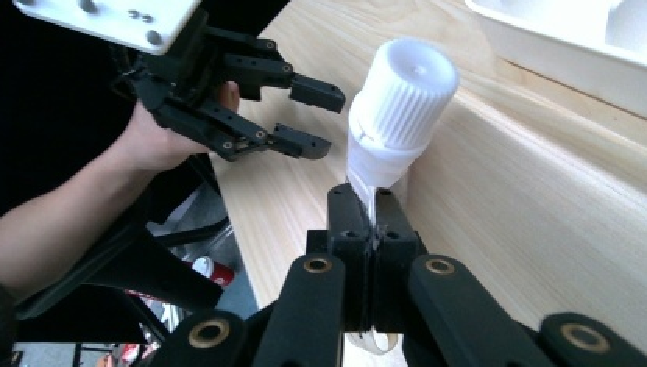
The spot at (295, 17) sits 0.424 metres from the camera.
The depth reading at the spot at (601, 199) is 0.158 metres.
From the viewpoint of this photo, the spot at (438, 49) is 0.258 metres away.
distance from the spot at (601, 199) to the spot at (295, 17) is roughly 0.380 metres
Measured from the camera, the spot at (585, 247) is 0.154 metres away.
